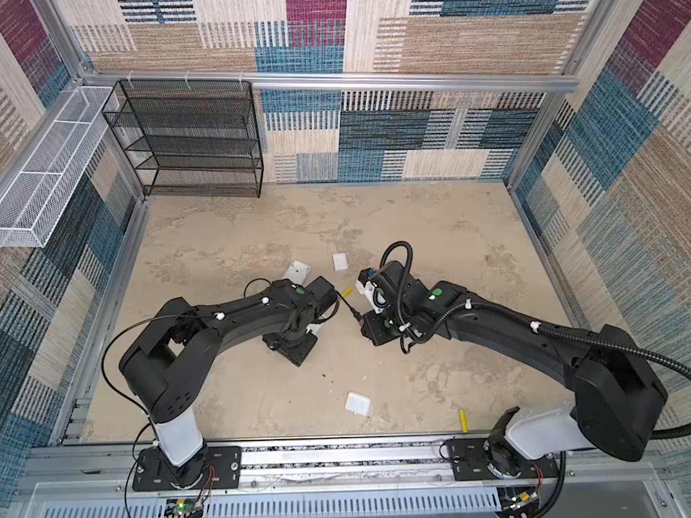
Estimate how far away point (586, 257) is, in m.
0.951
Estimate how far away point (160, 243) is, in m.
1.099
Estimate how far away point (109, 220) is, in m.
1.094
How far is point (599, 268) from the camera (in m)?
0.907
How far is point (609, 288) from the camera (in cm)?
87.7
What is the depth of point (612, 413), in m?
0.424
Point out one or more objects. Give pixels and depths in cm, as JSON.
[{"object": "black mesh shelf rack", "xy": [183, 139], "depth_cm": 112.5}]
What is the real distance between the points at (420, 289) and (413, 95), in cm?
59.7
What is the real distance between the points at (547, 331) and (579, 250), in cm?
61.1
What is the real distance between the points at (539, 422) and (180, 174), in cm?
109.0
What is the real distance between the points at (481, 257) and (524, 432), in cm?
52.1
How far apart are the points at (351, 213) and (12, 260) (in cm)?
81.8
